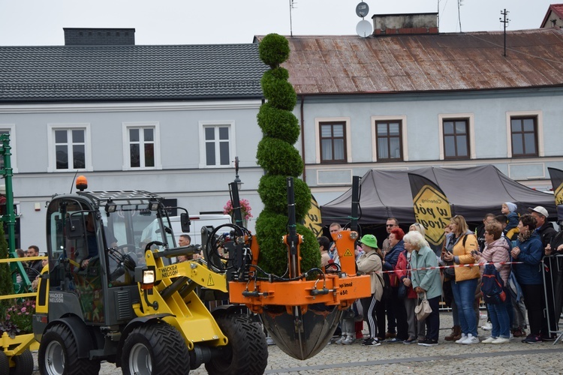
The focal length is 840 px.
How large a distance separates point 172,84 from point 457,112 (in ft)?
35.8

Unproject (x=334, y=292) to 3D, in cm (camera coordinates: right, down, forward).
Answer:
(53, 106, 845)

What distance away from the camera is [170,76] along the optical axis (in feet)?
107

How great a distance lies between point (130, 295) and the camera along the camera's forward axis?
385 inches

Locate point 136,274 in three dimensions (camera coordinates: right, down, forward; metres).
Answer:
(-1.67, 1.00, 9.65)

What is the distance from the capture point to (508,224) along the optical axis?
47.8ft

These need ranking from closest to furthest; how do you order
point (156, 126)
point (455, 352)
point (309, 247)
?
1. point (309, 247)
2. point (455, 352)
3. point (156, 126)

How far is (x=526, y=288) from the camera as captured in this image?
40.1ft

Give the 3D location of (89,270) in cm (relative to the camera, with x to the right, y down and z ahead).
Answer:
(-229, 99, 1001)

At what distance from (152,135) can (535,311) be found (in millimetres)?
21045

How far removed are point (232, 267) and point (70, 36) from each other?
105 feet

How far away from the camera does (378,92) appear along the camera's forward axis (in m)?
31.4

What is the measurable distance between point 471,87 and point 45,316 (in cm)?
2399

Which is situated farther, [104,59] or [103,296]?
[104,59]

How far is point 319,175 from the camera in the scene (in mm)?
31203

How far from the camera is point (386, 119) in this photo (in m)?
31.7

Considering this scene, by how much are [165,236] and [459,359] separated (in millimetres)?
4230

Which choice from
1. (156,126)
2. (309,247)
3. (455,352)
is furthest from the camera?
(156,126)

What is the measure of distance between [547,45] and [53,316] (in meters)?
29.6

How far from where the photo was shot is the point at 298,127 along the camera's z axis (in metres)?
9.20

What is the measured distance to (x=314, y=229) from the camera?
17094 mm

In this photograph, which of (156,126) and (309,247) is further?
(156,126)

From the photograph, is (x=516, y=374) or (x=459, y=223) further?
(x=459, y=223)
